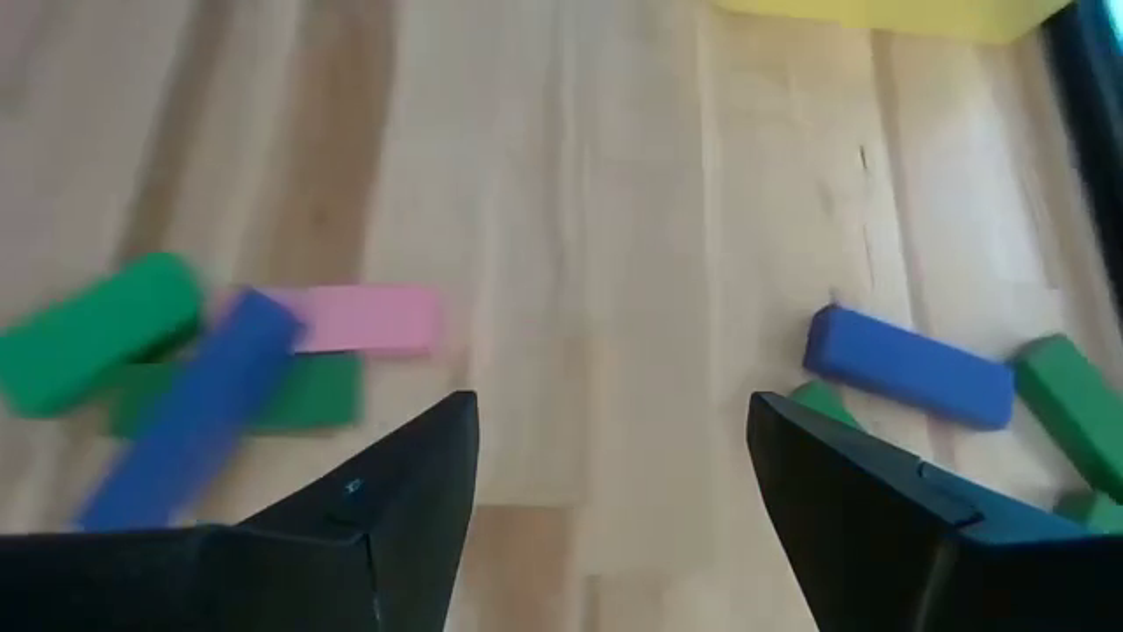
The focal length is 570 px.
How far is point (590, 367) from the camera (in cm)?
21.2
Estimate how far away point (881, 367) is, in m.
0.209
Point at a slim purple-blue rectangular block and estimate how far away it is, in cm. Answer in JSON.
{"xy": [867, 353], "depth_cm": 21.0}
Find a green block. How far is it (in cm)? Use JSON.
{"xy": [64, 348], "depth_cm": 17.8}
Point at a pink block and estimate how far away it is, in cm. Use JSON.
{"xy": [379, 318], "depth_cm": 19.4}
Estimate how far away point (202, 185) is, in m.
0.215
